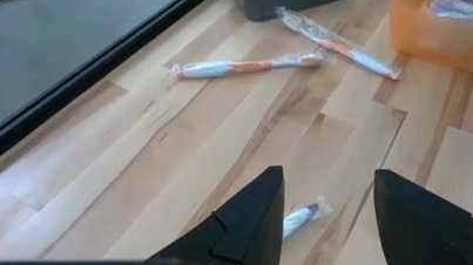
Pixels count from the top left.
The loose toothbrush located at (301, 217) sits 22.9 cm from the gripper's fingertips.
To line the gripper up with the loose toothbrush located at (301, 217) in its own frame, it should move 0.5 cm to the left and 13.8 cm down.
